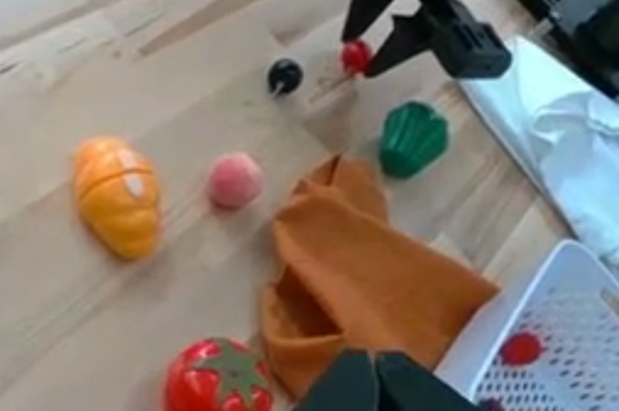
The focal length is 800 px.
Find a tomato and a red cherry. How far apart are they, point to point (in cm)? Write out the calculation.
Tomato: at (218, 392), depth ≈ 37.4 cm
Red cherry: at (529, 343), depth ≈ 54.0 cm
Offset in the image plane ≈ 19.2 cm
Depth offset = 54.0 - 37.4 = 16.6 cm
Total distance = sqrt(offset in the image plane^2 + depth offset^2) = sqrt(19.2^2 + 16.6^2) = 25.4 cm
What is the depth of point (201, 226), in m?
0.47
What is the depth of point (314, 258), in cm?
48.7
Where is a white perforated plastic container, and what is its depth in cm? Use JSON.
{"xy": [615, 390], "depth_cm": 54.2}
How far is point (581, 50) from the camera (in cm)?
79.9
